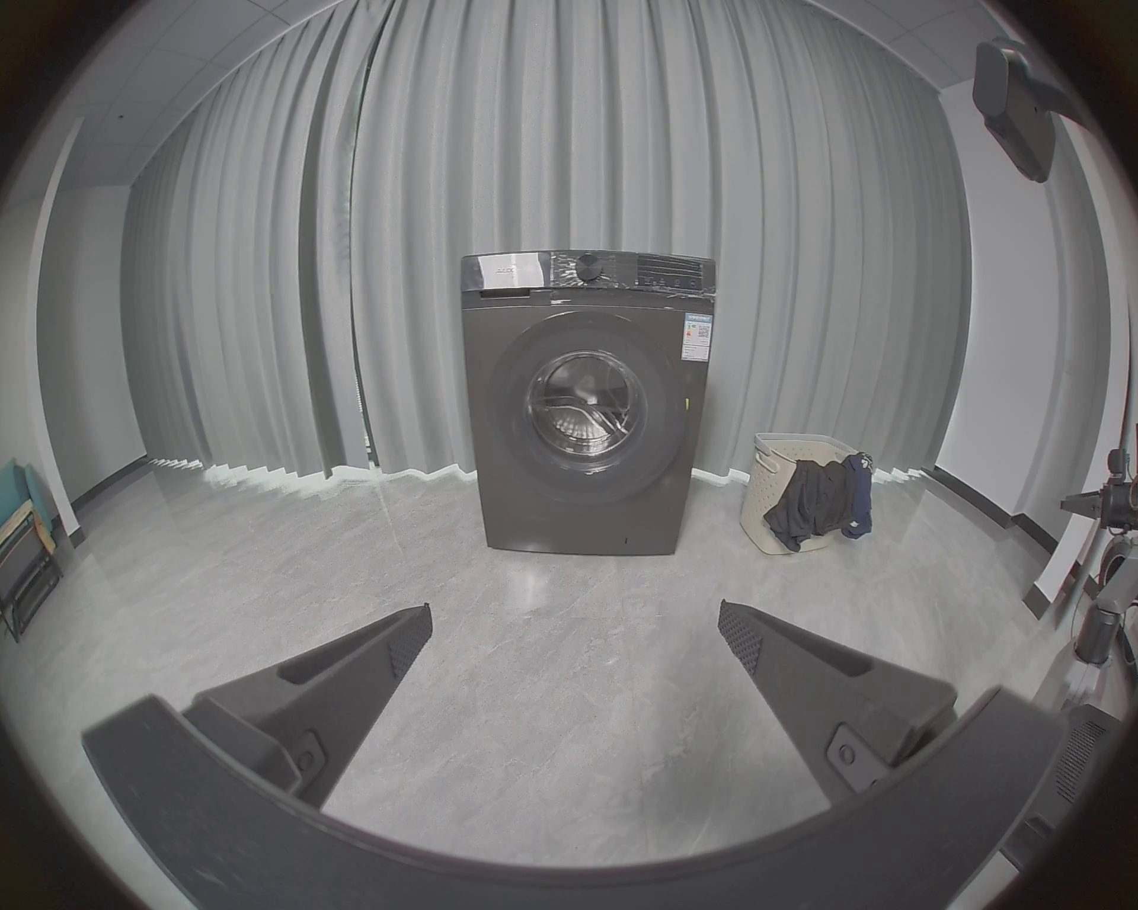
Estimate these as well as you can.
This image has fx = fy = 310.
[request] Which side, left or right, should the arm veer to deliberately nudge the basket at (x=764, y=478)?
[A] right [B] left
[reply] [A]
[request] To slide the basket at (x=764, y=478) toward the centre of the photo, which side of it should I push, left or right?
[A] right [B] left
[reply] [A]
